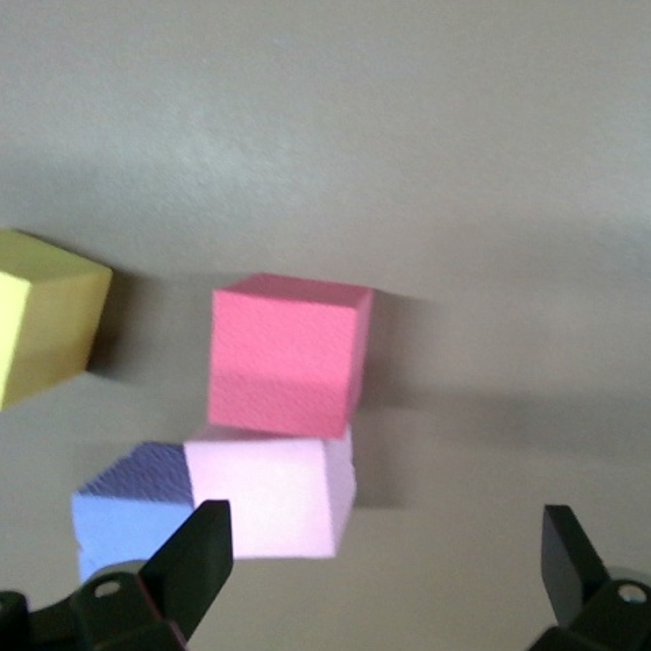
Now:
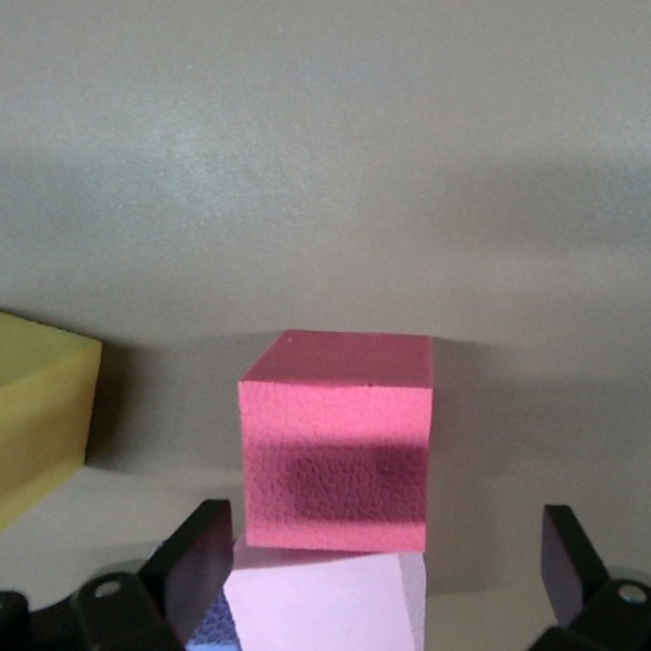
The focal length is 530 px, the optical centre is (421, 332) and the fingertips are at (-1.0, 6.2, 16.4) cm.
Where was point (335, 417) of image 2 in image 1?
[284, 325]
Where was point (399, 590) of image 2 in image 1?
[321, 469]
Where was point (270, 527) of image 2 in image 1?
[227, 409]
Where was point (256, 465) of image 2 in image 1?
[221, 358]
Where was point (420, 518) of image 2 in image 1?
[340, 411]
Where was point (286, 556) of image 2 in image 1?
[237, 435]
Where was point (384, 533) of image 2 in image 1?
[313, 421]
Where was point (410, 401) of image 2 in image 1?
[340, 317]
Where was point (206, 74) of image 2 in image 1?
[215, 67]
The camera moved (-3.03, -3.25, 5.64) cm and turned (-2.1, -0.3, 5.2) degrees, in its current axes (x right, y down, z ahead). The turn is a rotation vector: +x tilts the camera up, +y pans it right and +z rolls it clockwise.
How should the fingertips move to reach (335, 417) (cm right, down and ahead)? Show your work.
Match in image 1: (284, 325)
Lens distortion: small
Without the rotation = (284, 325) rotated by (2.1, 0.3, -5.2) degrees = (286, 318)
Disparity in y = 318 - 417 = -99 px
Pixels from centre = 318 - 332 = -14 px
Depth = (focal length * move down - pixels from centre * move ahead) / disparity = (530 * (-3.25) - (-14) * 5.64) / (-99) = (-1722.5 - (-78.96)) / (-99) = -1643.54 / (-99) = 16.6 cm
Right of the camera = (x - centre x) * depth / focal length = (335 - 421) * 16.6 / 530 = -2.7 cm
Down from the camera = (y - centre y) * depth / focal length = (417 - 332) * 16.6 / 530 = 2.7 cm
From the fingertips = (right, down, depth) - fingertips = (-2.7, 2.7, 16.6) - (-1.0, 6.2, 16.4) = (-1.7, -3.5, 0.2) cm
Between the fingers? no
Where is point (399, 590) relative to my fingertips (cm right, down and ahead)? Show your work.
Match in image 1: (321, 469)
Lens distortion: small
Without the rotation = (321, 469) rotated by (2.1, 0.3, -5.2) degrees = (337, 457)
Disparity in y = 457 - 590 = -133 px
Pixels from centre = 457 - 332 = 125 px
Depth = (focal length * move down - pixels from centre * move ahead) / disparity = (530 * (-3.25) - 125 * 5.64) / (-133) = (-1722.5 - 705) / (-133) = -2427.5 / (-133) = 18.3 cm
Right of the camera = (x - centre x) * depth / focal length = (399 - 421) * 18.3 / 530 = -0.8 cm
Down from the camera = (y - centre y) * depth / focal length = (590 - 332) * 18.3 / 530 = 8.9 cm
From the fingertips = (right, down, depth) - fingertips = (-0.8, 8.9, 18.3) - (-1.0, 6.2, 16.4) = (0.2, 2.7, 1.9) cm
Between the fingers? no
